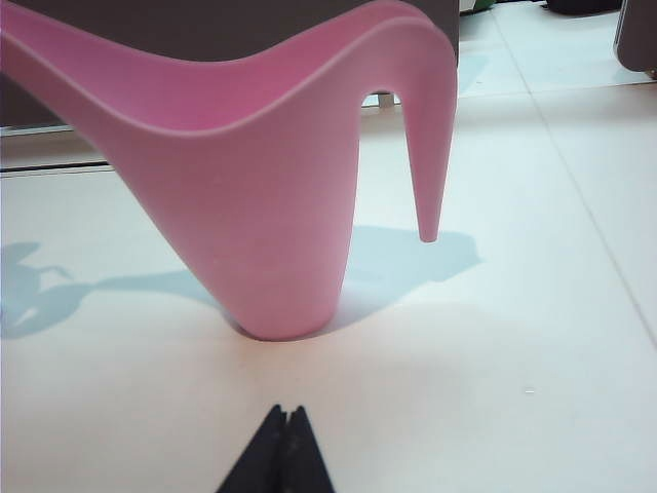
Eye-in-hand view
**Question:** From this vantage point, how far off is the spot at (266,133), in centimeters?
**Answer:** 23.1 centimeters.

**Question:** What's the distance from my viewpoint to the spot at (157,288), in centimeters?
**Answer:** 43.5 centimeters.

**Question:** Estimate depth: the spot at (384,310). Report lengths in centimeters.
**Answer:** 36.9 centimeters.

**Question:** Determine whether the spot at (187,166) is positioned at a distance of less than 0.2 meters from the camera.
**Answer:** Nope.

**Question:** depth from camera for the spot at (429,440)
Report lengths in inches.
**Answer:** 11.0 inches.

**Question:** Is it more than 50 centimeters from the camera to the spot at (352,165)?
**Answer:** Nope.

